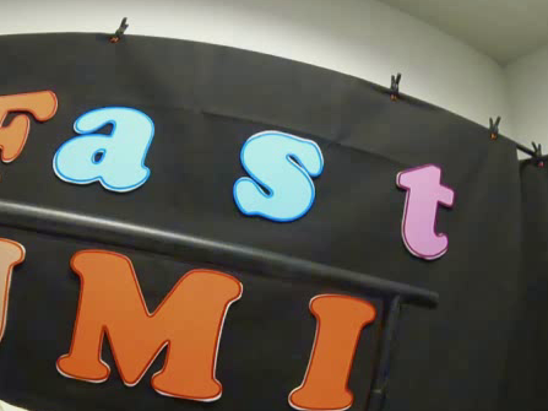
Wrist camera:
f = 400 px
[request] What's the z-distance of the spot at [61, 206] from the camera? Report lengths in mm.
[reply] Roughly 812mm.
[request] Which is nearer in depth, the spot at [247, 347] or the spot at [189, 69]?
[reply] The spot at [247, 347], by the look of it.
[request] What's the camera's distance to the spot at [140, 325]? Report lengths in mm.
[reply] Around 779mm.
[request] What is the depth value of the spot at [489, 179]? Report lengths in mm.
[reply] I'd estimate 1124mm.
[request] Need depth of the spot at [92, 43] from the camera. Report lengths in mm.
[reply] That's 979mm.
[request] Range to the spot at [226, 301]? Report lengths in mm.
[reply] It's roughly 835mm from the lens.
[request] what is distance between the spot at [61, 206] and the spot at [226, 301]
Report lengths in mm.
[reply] Approximately 457mm.
